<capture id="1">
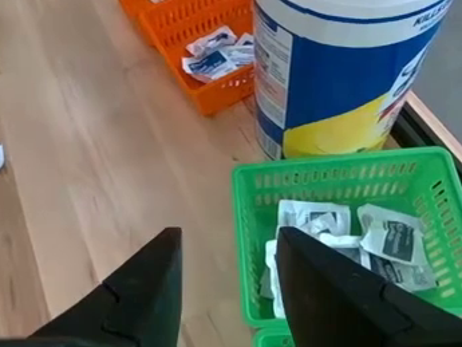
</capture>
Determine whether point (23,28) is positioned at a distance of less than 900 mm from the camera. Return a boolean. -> True
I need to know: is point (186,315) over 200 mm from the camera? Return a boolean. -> True
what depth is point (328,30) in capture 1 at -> 217 mm.
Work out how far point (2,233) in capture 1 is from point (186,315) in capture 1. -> 176 mm.
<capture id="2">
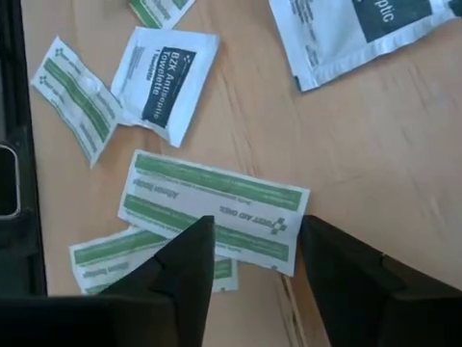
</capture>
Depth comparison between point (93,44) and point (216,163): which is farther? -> Point (93,44).
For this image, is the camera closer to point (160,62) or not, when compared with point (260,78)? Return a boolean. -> False
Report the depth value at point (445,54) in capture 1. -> 1520 mm.
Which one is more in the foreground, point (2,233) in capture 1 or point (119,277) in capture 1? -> Point (119,277) in capture 1.
